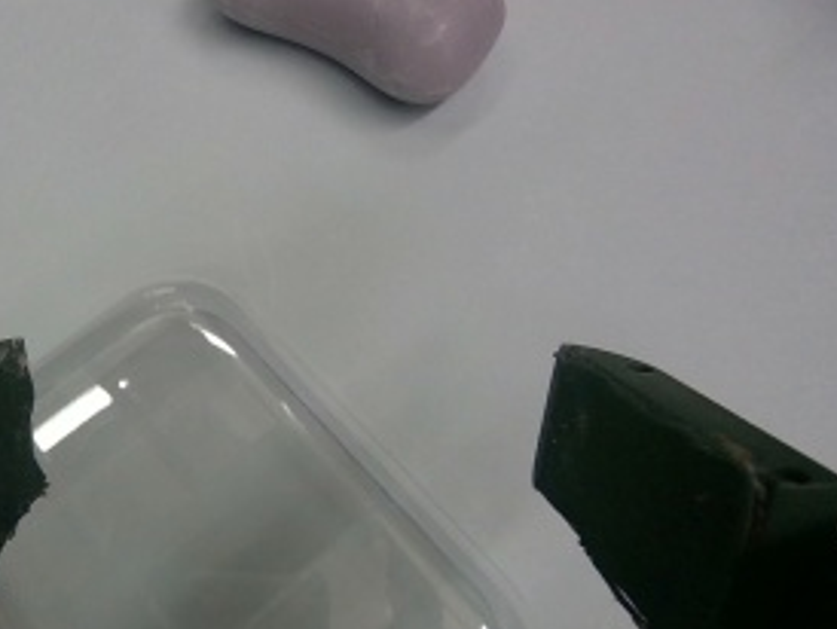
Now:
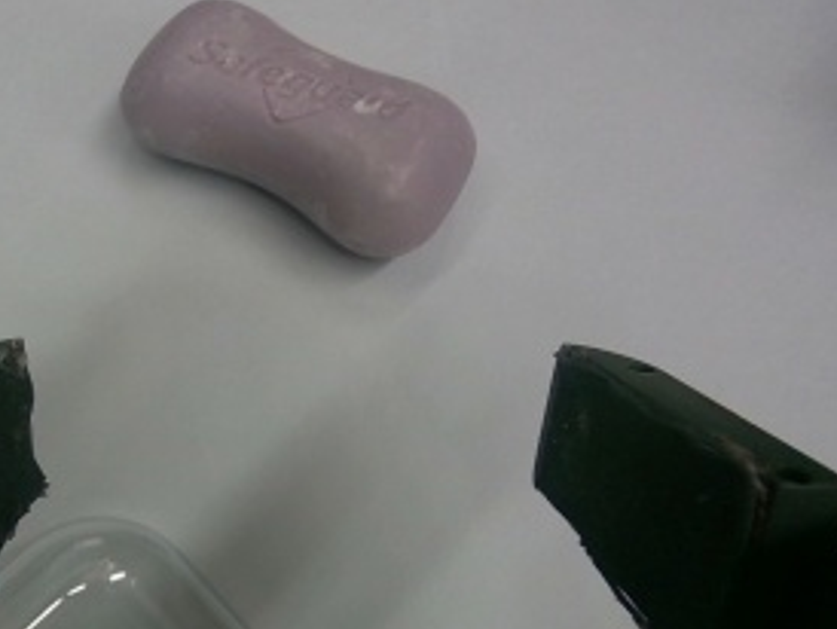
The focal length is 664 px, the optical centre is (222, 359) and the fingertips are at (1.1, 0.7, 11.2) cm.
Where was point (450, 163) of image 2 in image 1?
[484, 15]
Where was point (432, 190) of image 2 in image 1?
[468, 37]
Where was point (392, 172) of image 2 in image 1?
[433, 19]
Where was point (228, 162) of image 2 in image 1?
[290, 21]
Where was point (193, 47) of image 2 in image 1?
out of view
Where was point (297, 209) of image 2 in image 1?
[346, 65]
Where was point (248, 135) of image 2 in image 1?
out of view
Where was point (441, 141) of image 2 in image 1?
out of view
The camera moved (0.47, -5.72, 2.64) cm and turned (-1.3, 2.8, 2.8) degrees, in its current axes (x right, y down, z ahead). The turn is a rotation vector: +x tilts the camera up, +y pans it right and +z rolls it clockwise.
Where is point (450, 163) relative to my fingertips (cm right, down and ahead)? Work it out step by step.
In image 1: (484, 15)
Lens distortion: small
Corrected for the turn = (484, 15) rotated by (1.3, -2.8, -2.8) degrees = (433, -10)
Disparity in y = -10 - 163 = -173 px
Pixels from centre = -10 - 359 = -369 px
Depth = (focal length · move down - pixels from centre · move ahead) / disparity = (664 · (-5.72) - (-369) · 2.64) / (-173) = (-3798.08 - (-974.16)) / (-173) = -2823.92 / (-173) = 16.3 cm
Right of the camera = (x - centre x) · depth / focal length = (450 - 222) · 16.3 / 664 = 5.6 cm
Down from the camera = (y - centre y) · depth / focal length = (163 - 359) · 16.3 / 664 = -4.8 cm
Offset = (right, down, depth) - fingertips = (5.6, -4.8, 16.3) - (1.1, 0.7, 11.2) = (4.5, -5.5, 5.1) cm
If I closed now, would that point be between the fingertips? no
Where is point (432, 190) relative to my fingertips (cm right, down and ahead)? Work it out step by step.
In image 1: (468, 37)
Lens distortion: small
Corrected for the turn = (468, 37) rotated by (1.3, -2.8, -2.8) degrees = (418, 13)
Disparity in y = 13 - 190 = -177 px
Pixels from centre = 13 - 359 = -346 px
Depth = (focal length · move down - pixels from centre · move ahead) / disparity = (664 · (-5.72) - (-346) · 2.64) / (-177) = (-3798.08 - (-913.44)) / (-177) = -2884.64 / (-177) = 16.3 cm
Right of the camera = (x - centre x) · depth / focal length = (432 - 222) · 16.3 / 664 = 5.2 cm
Down from the camera = (y - centre y) · depth / focal length = (190 - 359) · 16.3 / 664 = -4.1 cm
Offset = (right, down, depth) - fingertips = (5.2, -4.1, 16.3) - (1.1, 0.7, 11.2) = (4.1, -4.8, 5.1) cm
If I closed now, would that point be between the fingertips? no
